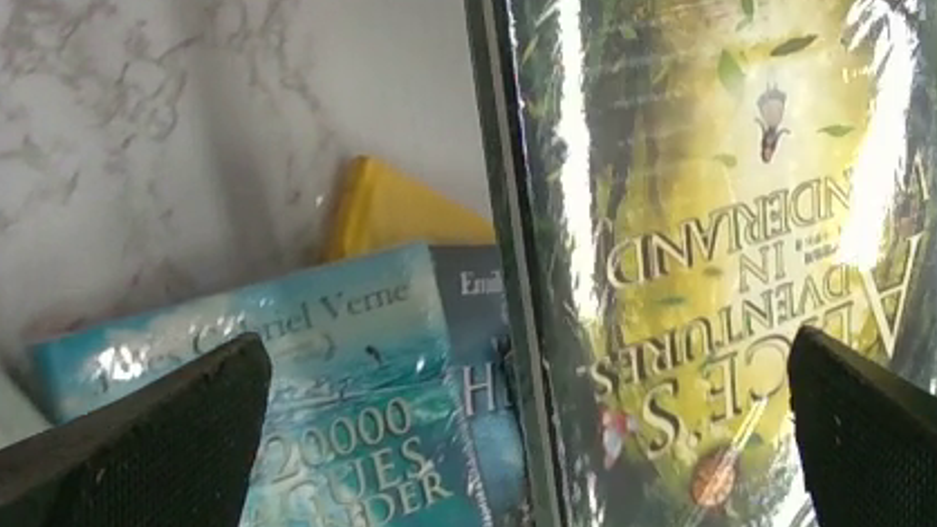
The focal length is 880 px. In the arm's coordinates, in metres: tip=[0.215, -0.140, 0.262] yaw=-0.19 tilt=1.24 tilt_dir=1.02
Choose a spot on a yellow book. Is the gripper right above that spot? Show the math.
Yellow book: at (386, 207)
Where the gripper would land: (52, 367)
Offset right in the image ≈ 0.150 m
Offset up in the image ≈ 0.084 m
Image right, in the arm's axes = (cos(yaw), sin(yaw)) = (cos(-0.19), sin(-0.19)) = (0.982, -0.189)
Image up, in the arm's axes = (-sin(yaw), cos(yaw)) = (0.189, 0.982)
Move = offset right * image right + offset up * image up = 0.150 * (0.982, -0.189) + 0.084 * (0.189, 0.982) = (0.163, 0.054) m
New position = tip + move = (0.215, -0.140) + (0.163, 0.054) = (0.378, -0.086) m
Length of the move = sqrt(0.163^2 + 0.054^2) = 0.172 m
Lined up (within 0.02 m)? 0.172 >= 0.02, so no
